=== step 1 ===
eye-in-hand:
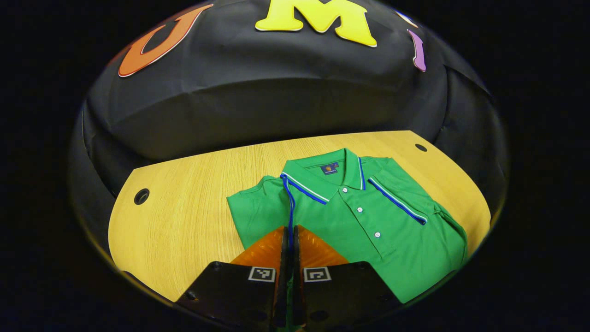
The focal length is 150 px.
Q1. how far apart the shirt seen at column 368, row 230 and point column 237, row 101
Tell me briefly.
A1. Estimated: 13.7 in.

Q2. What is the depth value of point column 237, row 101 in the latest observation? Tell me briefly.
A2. Approximately 10.4 in.

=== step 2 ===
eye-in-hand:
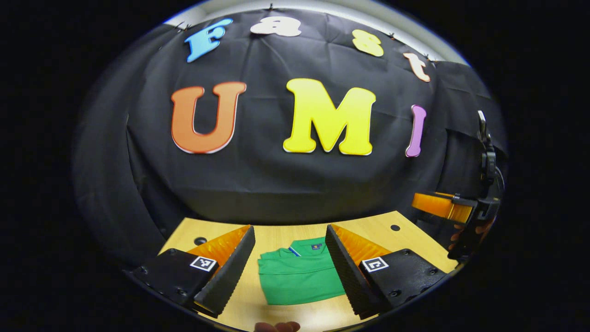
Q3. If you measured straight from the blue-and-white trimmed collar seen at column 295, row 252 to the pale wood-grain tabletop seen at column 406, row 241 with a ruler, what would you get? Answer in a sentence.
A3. It comes to 17.1 in.

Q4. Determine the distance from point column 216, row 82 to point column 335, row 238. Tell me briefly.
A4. ~23.1 in

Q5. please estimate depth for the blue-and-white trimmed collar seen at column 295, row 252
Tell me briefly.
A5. Roughly 15.4 in from the viewpoint.

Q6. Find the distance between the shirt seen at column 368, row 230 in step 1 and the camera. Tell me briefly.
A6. Around 6.3 in.

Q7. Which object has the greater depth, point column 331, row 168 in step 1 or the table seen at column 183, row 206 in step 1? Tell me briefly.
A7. Looks like point column 331, row 168 in step 1.

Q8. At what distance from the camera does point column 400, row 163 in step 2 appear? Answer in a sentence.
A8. It's roughly 20.9 in from the lens.

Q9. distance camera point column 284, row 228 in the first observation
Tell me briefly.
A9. Somewhere near 5.4 in.

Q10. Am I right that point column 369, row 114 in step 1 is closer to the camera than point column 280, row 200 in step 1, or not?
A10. no

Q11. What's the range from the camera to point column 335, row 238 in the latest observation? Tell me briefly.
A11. Estimated at 4.3 in.

